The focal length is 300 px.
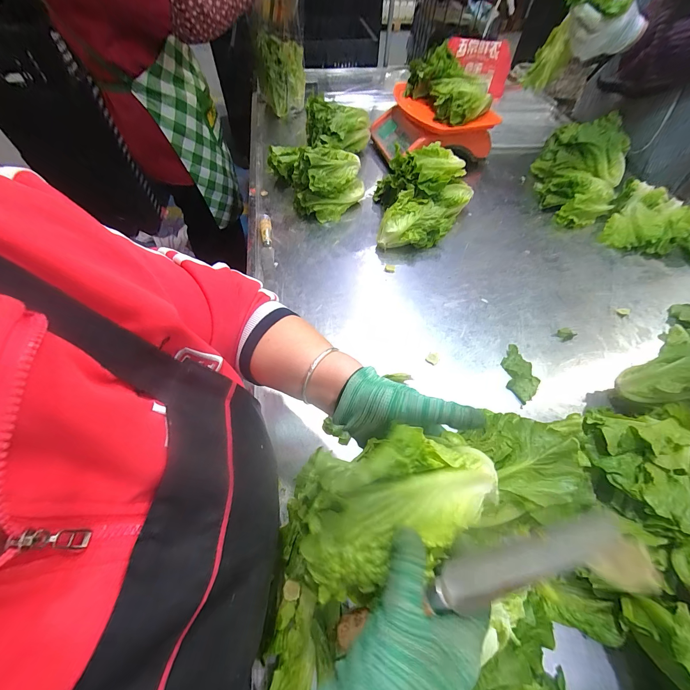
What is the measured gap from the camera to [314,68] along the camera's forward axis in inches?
47.74

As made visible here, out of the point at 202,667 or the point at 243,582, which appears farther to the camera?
the point at 243,582

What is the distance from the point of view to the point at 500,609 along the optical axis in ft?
1.00

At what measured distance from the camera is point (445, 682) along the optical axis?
0.549 feet

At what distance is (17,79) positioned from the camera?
1248mm

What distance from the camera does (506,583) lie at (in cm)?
17.7

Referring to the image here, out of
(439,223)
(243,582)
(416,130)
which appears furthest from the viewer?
(416,130)

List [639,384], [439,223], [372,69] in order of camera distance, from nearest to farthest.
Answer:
1. [639,384]
2. [439,223]
3. [372,69]

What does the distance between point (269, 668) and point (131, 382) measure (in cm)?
35.3

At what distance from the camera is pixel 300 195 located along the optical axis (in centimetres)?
72.6

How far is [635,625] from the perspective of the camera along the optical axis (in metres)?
0.32

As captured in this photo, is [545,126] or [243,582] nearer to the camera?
[243,582]

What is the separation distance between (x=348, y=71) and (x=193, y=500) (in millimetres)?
1582

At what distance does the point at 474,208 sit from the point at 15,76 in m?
1.90

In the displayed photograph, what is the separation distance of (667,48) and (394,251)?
70.7 centimetres

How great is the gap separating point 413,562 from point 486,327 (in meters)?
0.48

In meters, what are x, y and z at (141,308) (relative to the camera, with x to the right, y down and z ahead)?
(-0.127, -0.023, 0.187)

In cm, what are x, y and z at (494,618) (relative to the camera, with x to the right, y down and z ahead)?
(15.0, 27.5, 30.3)

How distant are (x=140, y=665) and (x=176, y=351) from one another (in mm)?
170

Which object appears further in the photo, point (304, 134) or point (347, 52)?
point (347, 52)

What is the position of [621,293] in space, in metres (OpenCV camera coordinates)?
(0.580, -0.108, 0.633)

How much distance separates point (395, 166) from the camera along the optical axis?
2.241 feet

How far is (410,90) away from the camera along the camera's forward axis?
2.795 ft
